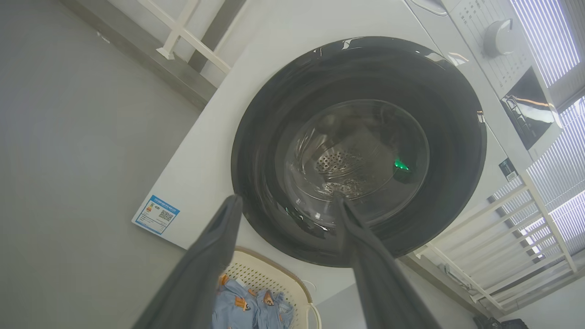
What's the round control knob's width (inches)?
1.8
I'd like the distance from the camera to the round control knob. Answer in inches.
12.7
